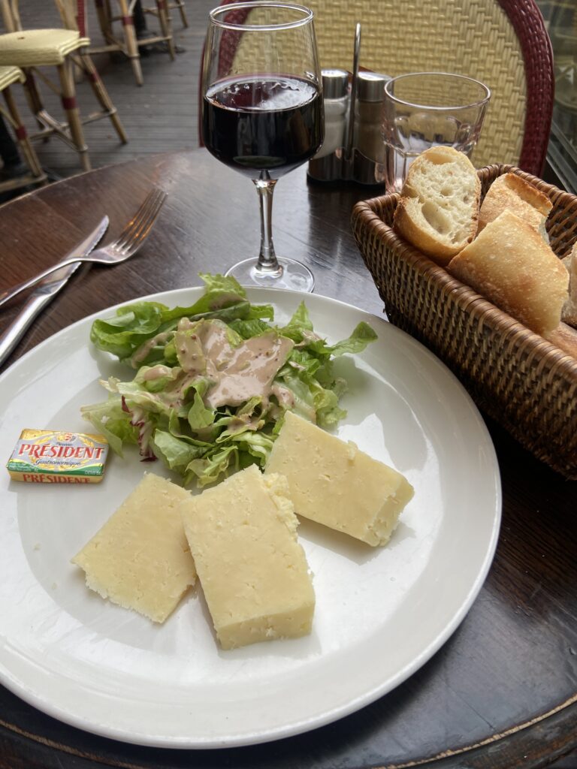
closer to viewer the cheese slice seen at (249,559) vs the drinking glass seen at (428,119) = the cheese slice
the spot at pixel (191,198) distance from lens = 725 mm
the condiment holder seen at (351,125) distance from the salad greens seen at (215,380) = 307 mm
